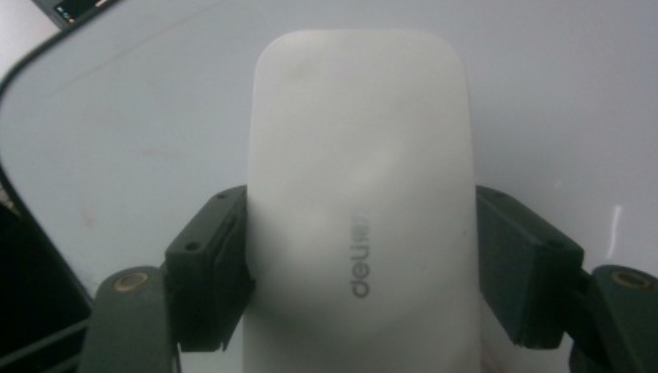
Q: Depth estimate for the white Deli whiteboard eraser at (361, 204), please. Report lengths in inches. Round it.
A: 4 inches
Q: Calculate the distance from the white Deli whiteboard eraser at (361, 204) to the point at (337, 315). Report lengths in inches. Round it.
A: 1 inch
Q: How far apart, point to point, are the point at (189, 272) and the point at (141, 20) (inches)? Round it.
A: 4 inches
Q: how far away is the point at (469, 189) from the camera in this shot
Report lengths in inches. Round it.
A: 4 inches
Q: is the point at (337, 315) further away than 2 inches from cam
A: yes
